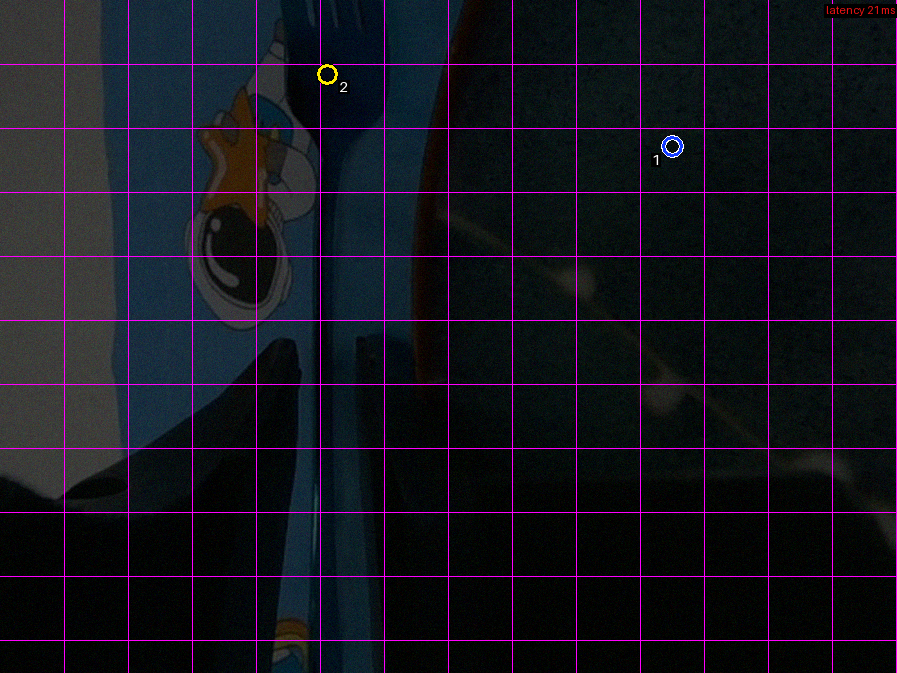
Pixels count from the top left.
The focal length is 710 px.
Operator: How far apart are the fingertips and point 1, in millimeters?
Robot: 79 mm
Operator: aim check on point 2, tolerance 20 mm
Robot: no
